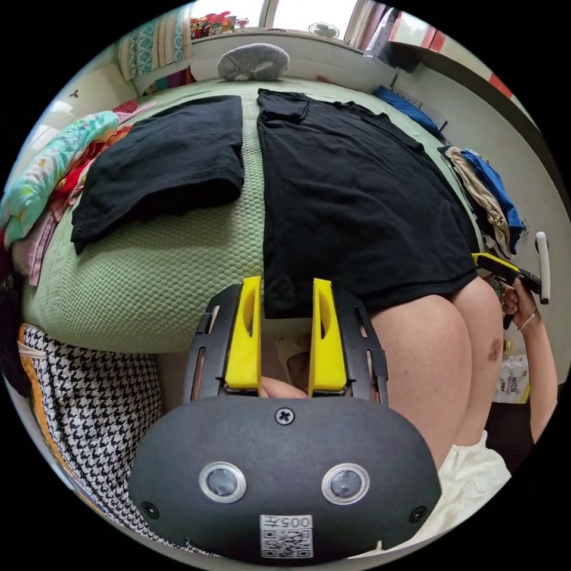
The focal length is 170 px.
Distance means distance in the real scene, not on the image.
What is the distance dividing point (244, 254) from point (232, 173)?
0.328 ft

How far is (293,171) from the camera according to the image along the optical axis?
21.3cm

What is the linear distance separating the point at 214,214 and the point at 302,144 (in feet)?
0.690

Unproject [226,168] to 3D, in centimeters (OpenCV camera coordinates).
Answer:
(-7.1, -14.2, 15.8)

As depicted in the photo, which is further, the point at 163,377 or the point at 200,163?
the point at 163,377

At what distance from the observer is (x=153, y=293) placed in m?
0.170

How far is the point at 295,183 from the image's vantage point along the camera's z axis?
0.669 feet

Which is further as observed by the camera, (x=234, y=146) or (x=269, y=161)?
(x=269, y=161)

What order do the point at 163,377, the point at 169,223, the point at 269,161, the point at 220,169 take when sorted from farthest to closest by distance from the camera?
the point at 163,377 → the point at 269,161 → the point at 169,223 → the point at 220,169

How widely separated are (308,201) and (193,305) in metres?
0.194

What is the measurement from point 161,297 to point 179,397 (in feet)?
2.224

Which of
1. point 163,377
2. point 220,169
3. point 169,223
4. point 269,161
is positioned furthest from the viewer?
point 163,377

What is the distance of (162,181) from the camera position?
0.530 ft

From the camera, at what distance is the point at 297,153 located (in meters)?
0.226

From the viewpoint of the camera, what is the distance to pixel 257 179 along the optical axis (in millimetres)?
219

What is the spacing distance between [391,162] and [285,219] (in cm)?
29.4

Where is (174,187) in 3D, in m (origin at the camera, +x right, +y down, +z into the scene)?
(-0.129, -0.117, 0.143)

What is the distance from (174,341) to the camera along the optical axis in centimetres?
19.9

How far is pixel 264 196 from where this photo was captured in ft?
0.698

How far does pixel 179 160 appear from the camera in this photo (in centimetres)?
17.5

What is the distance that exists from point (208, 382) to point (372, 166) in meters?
0.386

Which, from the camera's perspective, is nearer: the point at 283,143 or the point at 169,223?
the point at 169,223

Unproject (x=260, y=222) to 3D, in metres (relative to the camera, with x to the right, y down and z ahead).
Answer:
(-0.036, -0.089, 0.207)
